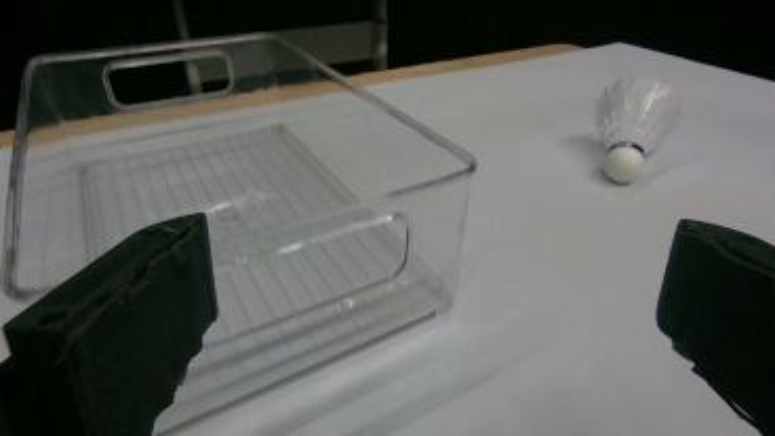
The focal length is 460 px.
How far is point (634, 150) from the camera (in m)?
0.32
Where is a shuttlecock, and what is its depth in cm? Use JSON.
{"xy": [630, 127], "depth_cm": 32.9}
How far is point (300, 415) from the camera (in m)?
0.17
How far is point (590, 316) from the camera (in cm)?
22.0
